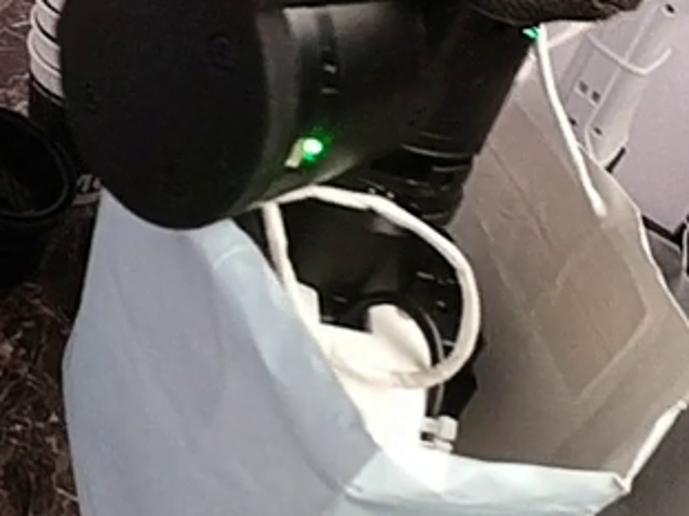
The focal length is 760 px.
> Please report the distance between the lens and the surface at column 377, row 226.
The camera is 210 mm from the surface at column 377, row 226.
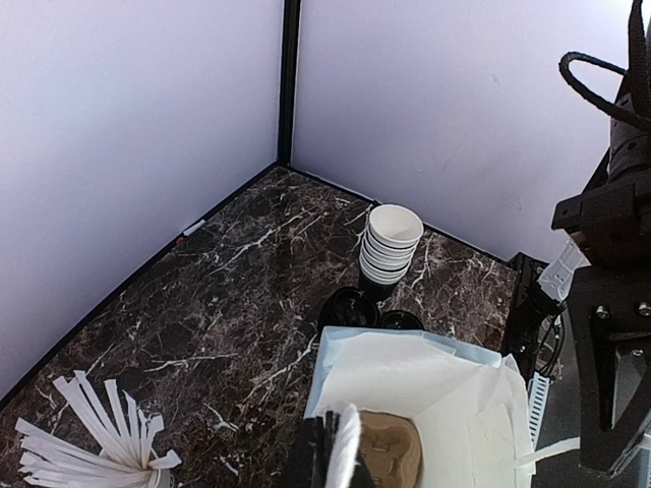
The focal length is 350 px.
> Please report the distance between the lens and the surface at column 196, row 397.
The camera is 507 mm from the surface at column 196, row 397.
